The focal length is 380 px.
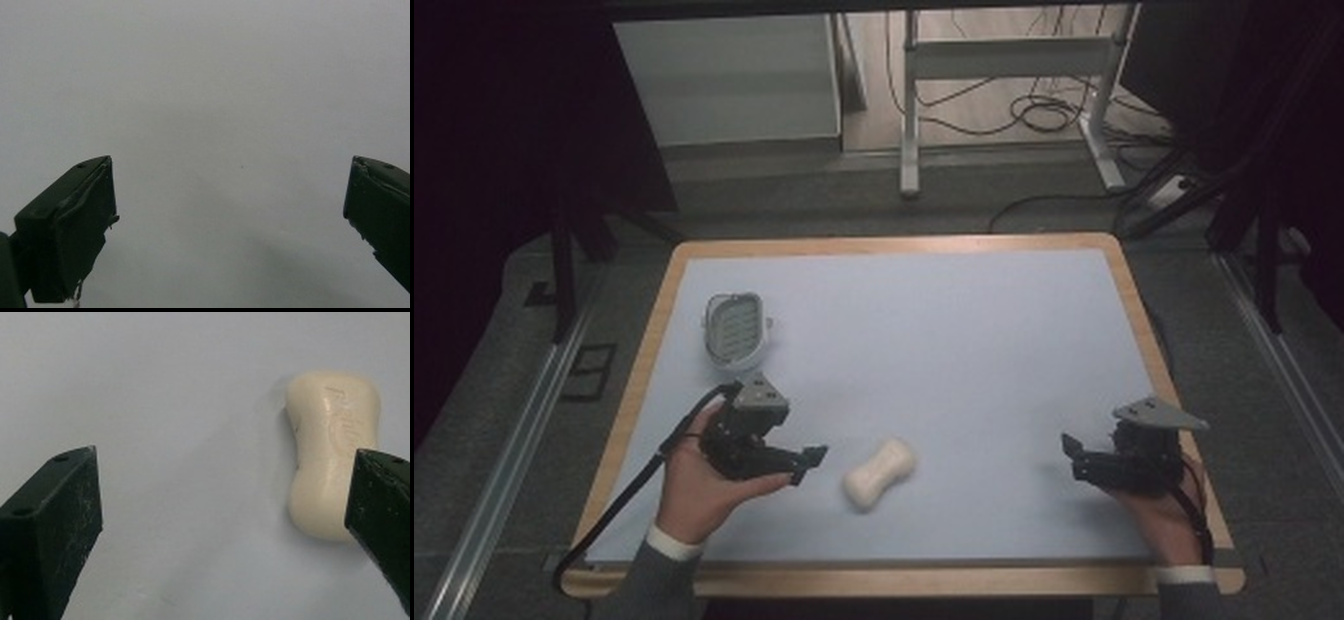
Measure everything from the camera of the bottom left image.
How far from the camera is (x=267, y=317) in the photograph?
255mm

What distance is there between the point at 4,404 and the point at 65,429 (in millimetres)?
39

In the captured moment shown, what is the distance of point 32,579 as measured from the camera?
74mm

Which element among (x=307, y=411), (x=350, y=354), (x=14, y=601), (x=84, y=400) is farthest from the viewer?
(x=350, y=354)

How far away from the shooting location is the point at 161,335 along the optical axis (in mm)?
243

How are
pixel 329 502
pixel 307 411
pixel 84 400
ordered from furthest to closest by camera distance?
pixel 84 400 → pixel 307 411 → pixel 329 502

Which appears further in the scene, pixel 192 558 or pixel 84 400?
pixel 84 400

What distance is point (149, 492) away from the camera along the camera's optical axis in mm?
198

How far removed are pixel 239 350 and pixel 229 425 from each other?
0.06 meters

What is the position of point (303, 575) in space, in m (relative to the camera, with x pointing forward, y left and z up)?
(0.185, -0.049, -0.055)

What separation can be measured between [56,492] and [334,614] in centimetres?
15.2

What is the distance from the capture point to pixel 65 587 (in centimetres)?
8.2

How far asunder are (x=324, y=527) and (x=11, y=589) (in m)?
0.14

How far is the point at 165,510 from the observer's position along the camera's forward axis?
0.639ft

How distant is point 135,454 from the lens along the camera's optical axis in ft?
0.68

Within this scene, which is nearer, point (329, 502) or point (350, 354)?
point (329, 502)

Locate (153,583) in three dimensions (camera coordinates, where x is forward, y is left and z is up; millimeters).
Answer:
(179, 25, -56)

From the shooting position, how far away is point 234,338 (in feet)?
0.81

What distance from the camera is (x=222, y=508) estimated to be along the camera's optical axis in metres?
0.20

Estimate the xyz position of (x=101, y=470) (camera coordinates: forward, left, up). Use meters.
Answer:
(0.202, 0.056, -0.002)

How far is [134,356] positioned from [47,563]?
18.2 centimetres

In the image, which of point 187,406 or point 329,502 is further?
point 187,406

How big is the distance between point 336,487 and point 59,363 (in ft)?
0.57
